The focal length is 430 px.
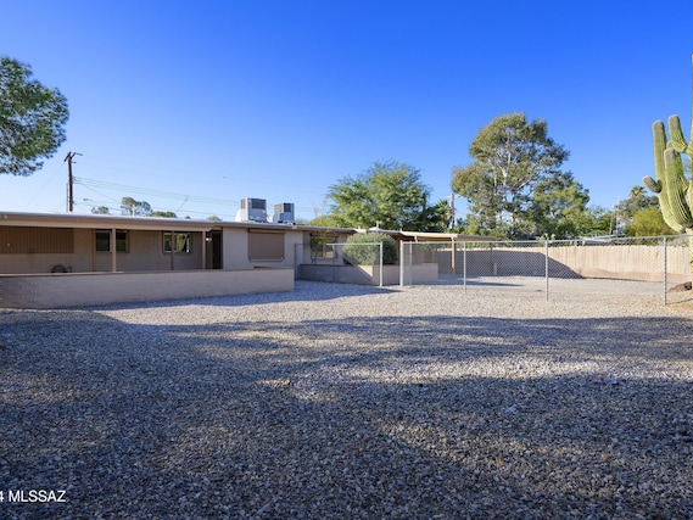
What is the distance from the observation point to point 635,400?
13.0 feet

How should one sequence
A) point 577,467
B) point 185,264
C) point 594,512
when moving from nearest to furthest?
point 594,512
point 577,467
point 185,264

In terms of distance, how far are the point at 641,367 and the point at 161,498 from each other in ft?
17.5

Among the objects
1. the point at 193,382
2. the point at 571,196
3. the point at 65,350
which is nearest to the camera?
the point at 193,382

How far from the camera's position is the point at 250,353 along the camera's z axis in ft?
19.6

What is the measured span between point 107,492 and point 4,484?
692 mm

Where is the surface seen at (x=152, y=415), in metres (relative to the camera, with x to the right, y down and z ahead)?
(-1.66, 1.34, 3.70)

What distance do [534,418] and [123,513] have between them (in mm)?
3052

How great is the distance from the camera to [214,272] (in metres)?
13.4

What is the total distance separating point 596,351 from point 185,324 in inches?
277

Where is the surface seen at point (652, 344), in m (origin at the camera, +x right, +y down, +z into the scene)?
(4.70, 1.29, 6.56)

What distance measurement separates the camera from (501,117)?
31.1 meters

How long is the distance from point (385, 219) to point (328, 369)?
27520 millimetres

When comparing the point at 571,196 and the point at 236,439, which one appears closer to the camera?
the point at 236,439

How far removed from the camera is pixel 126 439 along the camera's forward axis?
3.23 m

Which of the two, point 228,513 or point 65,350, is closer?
point 228,513

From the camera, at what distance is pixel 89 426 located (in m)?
3.45

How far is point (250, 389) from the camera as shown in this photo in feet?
14.6

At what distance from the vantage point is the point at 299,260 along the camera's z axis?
19876 mm

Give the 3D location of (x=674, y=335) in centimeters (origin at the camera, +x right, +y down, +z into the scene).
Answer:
(553, 127, 721)

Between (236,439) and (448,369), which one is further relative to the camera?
(448,369)

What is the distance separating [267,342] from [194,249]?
37.8 feet

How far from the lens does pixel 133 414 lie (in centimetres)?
372
